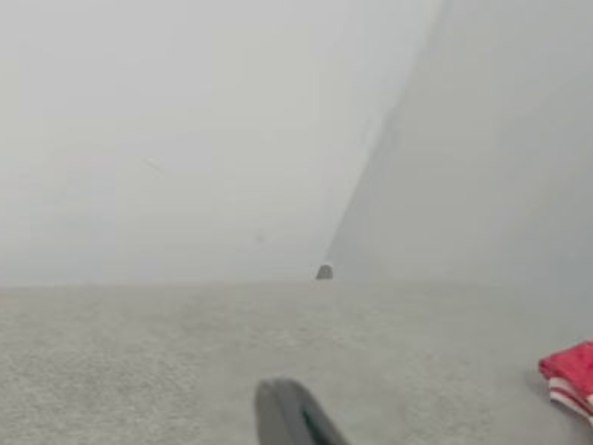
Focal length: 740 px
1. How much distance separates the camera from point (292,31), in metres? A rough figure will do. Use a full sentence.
Measured from the camera, point (292,31) is 0.66 metres away.
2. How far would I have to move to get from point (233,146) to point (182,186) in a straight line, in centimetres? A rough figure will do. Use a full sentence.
Point (233,146) and point (182,186) are 6 centimetres apart.
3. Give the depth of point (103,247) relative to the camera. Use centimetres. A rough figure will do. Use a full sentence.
From the lens, point (103,247) is about 62 centimetres away.
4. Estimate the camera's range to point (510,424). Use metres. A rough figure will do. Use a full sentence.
Point (510,424) sits 0.42 metres from the camera.
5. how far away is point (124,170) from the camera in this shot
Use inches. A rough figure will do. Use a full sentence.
Point (124,170) is at a depth of 24 inches.
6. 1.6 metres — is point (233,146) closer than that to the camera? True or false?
true
